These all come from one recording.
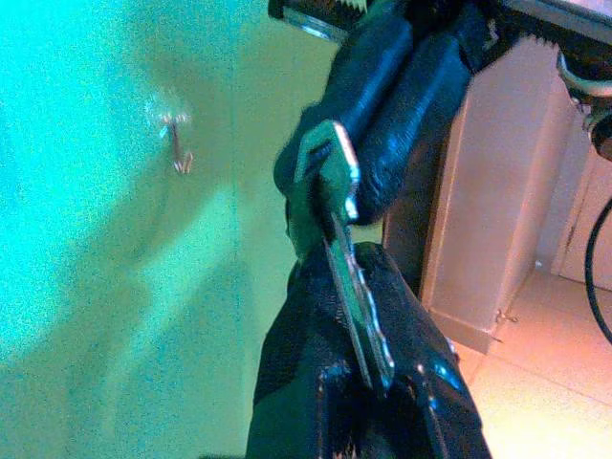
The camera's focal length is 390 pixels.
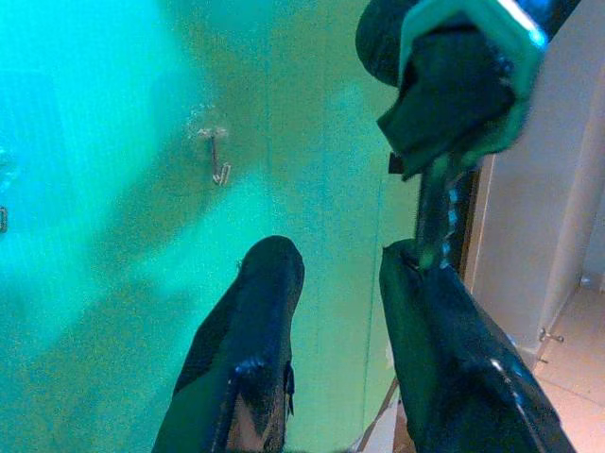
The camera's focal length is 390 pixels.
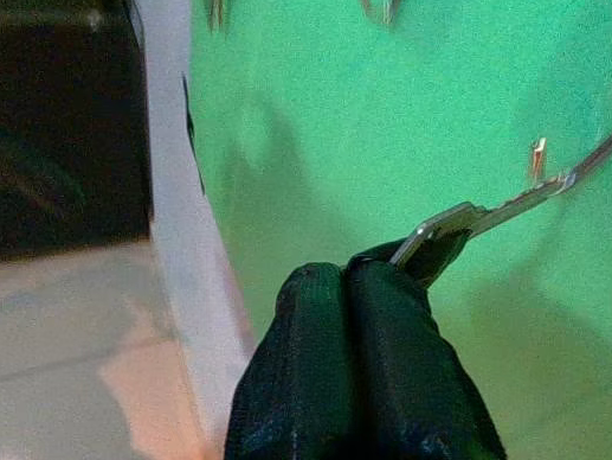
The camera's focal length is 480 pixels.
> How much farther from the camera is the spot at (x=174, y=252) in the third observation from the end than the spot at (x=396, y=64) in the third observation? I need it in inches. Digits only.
1.6
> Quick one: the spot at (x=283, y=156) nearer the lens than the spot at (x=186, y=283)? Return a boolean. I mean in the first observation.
true
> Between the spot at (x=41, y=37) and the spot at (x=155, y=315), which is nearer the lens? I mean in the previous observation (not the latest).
spot at (x=41, y=37)
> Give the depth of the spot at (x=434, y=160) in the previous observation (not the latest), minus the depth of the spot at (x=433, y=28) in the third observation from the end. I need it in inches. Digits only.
-1.2
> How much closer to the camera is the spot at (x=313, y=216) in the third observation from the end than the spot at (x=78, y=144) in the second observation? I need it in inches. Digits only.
3.0
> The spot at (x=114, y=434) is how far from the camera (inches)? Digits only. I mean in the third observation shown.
30.6
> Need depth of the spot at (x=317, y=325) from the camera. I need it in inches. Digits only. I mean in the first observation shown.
2.5
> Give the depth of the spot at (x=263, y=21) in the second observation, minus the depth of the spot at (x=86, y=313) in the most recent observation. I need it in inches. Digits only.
-27.3
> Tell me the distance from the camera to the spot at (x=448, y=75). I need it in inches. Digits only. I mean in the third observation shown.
5.8
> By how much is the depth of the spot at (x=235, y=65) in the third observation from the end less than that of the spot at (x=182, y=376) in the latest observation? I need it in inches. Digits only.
24.9
